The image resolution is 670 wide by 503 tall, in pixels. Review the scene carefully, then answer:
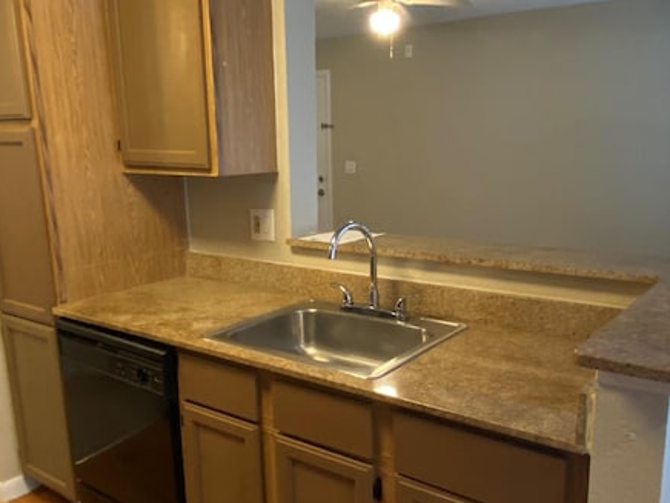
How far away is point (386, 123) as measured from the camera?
621cm

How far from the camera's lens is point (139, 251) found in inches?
106

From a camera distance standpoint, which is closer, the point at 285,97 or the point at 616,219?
the point at 285,97

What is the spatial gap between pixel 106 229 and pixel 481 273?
1.42 m

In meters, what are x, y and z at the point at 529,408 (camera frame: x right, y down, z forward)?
(0.42, 0.34, 1.44)

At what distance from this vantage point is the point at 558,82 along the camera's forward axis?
5250mm

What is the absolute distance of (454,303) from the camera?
2142 millimetres

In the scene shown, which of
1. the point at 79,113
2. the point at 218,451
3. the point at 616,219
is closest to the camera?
the point at 218,451

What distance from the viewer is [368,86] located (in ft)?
20.6

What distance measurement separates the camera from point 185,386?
6.64ft

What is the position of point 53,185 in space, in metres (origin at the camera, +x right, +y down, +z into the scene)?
(-0.99, -0.23, 2.36)

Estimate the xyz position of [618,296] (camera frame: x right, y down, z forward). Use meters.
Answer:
(0.78, 0.12, 1.84)

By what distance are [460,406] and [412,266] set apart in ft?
2.72

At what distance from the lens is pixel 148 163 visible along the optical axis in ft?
8.01

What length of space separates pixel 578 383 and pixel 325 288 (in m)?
1.08

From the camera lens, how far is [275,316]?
2.26 meters

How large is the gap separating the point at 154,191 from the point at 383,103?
383 centimetres

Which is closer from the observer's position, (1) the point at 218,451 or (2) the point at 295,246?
(1) the point at 218,451

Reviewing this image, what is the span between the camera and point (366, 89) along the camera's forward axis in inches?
247

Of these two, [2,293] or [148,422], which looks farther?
[2,293]

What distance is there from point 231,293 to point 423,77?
153 inches

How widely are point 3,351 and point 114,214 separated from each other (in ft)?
2.47

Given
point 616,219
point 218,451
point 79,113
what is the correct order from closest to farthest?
point 218,451, point 79,113, point 616,219
